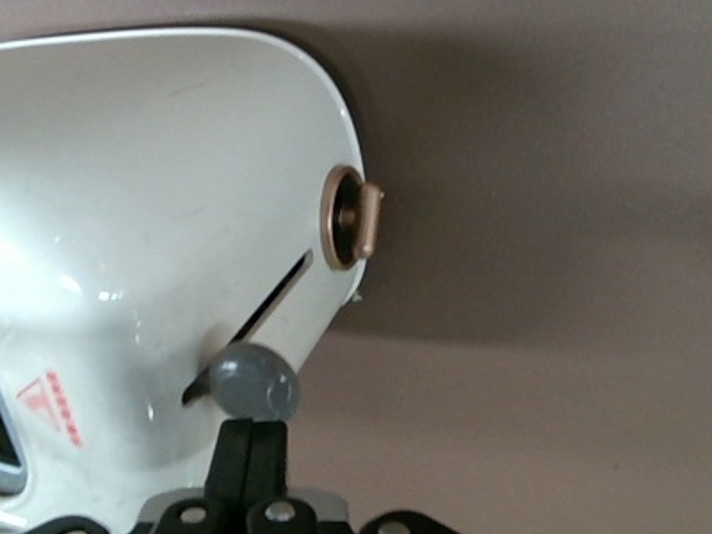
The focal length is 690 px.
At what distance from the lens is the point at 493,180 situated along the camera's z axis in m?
0.28

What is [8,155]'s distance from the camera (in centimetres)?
16.8

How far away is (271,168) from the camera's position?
216 mm

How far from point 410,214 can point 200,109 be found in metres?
0.12

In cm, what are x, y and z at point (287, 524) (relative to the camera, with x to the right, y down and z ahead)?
(-1.1, 4.0, 10.9)

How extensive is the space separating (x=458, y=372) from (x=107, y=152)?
0.685 feet

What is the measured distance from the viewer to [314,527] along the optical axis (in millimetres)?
108

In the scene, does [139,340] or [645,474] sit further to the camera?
[645,474]

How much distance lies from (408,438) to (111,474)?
20.9 cm

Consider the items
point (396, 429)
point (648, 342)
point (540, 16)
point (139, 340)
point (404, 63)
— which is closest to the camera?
point (139, 340)

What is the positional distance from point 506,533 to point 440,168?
0.665 feet

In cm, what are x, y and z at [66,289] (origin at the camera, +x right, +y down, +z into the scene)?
(-6.7, 0.5, 15.6)

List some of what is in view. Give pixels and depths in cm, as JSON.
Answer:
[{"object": "small grey toaster button", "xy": [255, 383], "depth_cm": 16.9}, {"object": "brown round dial", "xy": [353, 219], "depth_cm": 25.7}]

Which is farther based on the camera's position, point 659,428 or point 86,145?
point 659,428

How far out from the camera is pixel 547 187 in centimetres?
27.4

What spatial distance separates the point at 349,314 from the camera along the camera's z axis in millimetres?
337

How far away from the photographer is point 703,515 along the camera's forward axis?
32.5cm

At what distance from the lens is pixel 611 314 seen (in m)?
0.29
